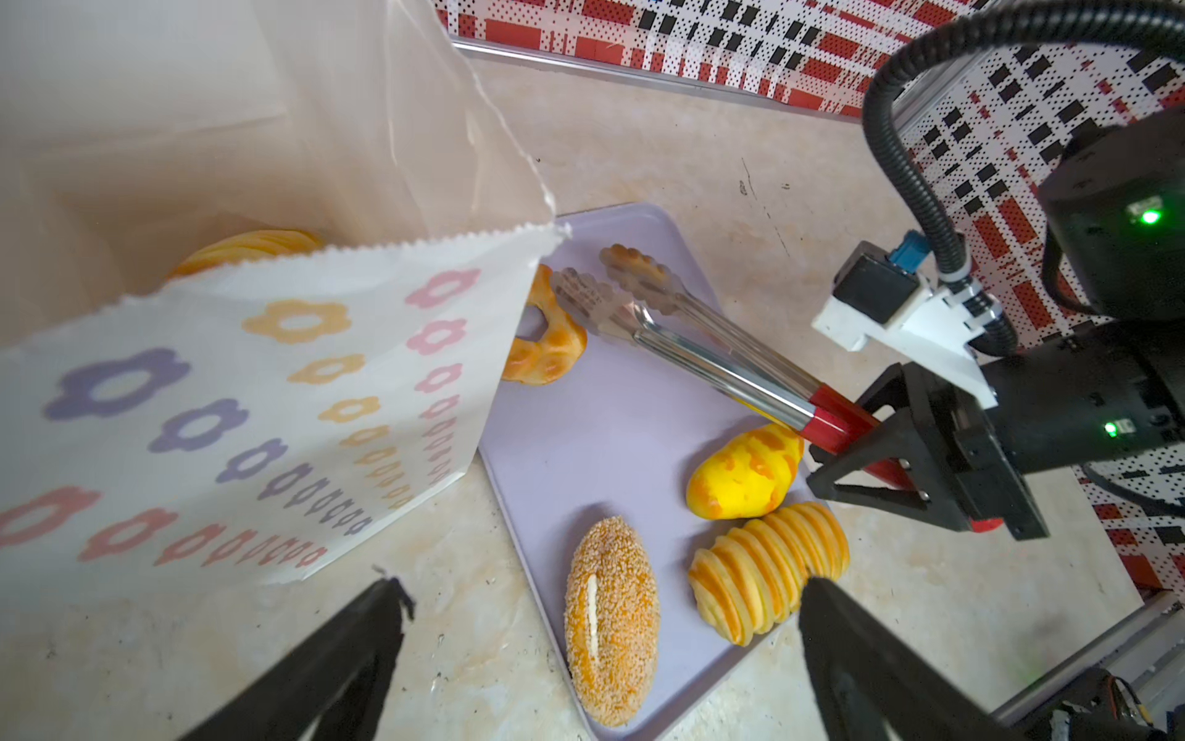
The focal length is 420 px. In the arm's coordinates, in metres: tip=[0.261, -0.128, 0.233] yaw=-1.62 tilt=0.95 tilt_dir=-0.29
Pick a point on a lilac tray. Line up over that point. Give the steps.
Lilac tray: pixel (594, 446)
Spot straight below the gripper: (495, 590)
Error right in the image: about 0.070 m
Error up in the image: about 0.099 m
Image right, in the arm's axes = (cos(yaw), sin(yaw)) = (cos(-1.62), sin(-1.62)) = (-0.049, -0.999)
Image up, in the arm's axes = (-sin(yaw), cos(yaw)) = (0.999, -0.049)
Move = error right * image right + error up * image up = 0.070 * (-0.049, -0.999) + 0.099 * (0.999, -0.049) = (0.095, -0.075) m
Goal = tip + move = (0.261, -0.128) + (0.095, -0.075) = (0.356, -0.203) m
Length of the move = sqrt(0.095^2 + (-0.075)^2) = 0.121 m
Lined up already (within 0.02 m)? 0.121 >= 0.02, so no
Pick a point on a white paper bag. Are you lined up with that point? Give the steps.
White paper bag: pixel (232, 420)
Spot straight below the gripper: (495, 590)
Error right in the image: about -0.076 m
Error up in the image: about 0.031 m
Image right, in the arm's axes = (cos(yaw), sin(yaw)) = (cos(-1.62), sin(-1.62)) = (-0.049, -0.999)
Image up, in the arm's axes = (-sin(yaw), cos(yaw)) = (0.999, -0.049)
Move = error right * image right + error up * image up = -0.076 * (-0.049, -0.999) + 0.031 * (0.999, -0.049) = (0.035, 0.074) m
Goal = tip + move = (0.261, -0.128) + (0.035, 0.074) = (0.296, -0.054) m
Length of the move = sqrt(0.035^2 + 0.074^2) = 0.082 m
Lined up (within 0.02 m)? 0.082 >= 0.02, so no
